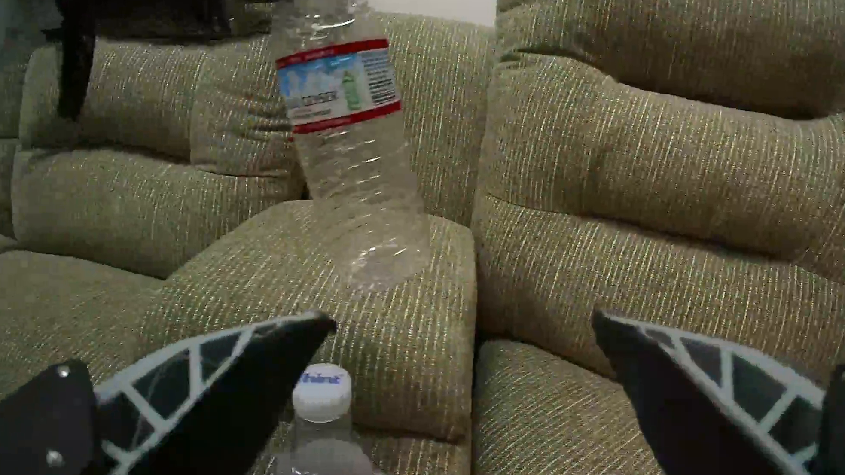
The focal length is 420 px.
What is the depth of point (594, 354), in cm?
56.2
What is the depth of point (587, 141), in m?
0.57
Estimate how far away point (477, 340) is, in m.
0.68
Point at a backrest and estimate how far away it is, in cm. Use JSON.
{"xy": [718, 146], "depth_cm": 51.2}
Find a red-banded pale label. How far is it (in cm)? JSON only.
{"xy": [344, 84], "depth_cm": 20.8}
